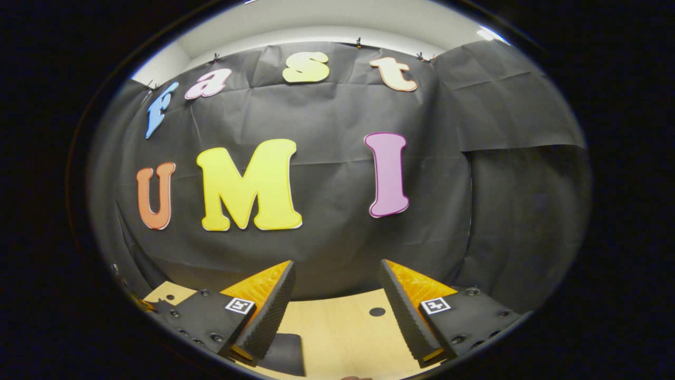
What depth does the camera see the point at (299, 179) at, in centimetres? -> 52.1 centimetres
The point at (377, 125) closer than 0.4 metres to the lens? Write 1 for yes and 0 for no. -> 0
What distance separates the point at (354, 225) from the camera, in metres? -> 0.547 metres
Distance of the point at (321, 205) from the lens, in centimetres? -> 53.2 centimetres
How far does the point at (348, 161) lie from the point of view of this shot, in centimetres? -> 55.2 centimetres
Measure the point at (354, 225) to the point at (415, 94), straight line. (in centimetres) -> 72.9 centimetres
